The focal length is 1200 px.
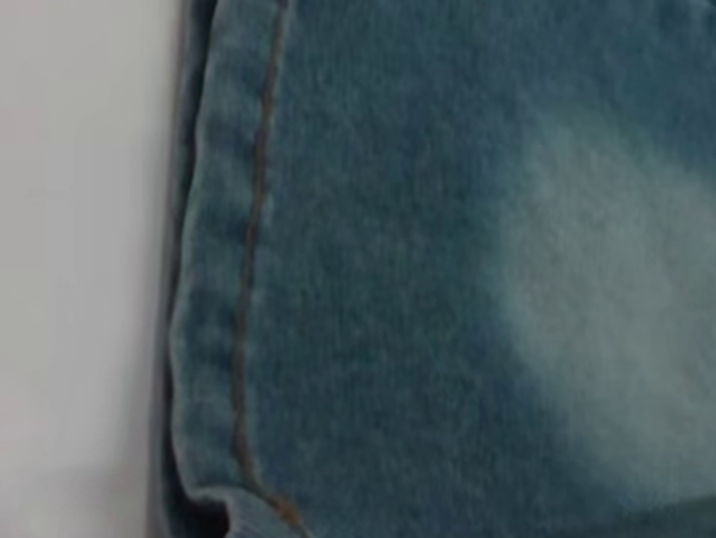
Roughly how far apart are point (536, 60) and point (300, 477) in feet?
0.426

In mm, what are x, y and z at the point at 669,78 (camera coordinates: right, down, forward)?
(86, -53, 330)

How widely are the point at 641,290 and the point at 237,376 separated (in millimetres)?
126

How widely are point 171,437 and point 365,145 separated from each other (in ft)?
0.253

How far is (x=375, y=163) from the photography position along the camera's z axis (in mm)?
253

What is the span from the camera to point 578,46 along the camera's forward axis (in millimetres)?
307

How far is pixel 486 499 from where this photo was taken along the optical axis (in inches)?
9.80

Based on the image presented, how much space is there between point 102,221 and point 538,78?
0.126 m

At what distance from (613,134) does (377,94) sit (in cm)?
7.9

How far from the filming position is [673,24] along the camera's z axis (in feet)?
1.099

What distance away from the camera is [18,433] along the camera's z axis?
0.197m

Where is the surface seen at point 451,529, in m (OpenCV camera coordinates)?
(0.018, 0.051, 0.239)

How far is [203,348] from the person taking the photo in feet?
0.697

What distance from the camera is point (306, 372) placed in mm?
228

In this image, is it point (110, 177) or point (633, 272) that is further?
point (633, 272)

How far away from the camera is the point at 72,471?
200 millimetres

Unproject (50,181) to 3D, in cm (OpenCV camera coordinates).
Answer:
(-5.3, -1.5, 21.1)

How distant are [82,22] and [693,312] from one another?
0.173 metres

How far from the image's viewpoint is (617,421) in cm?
28.2
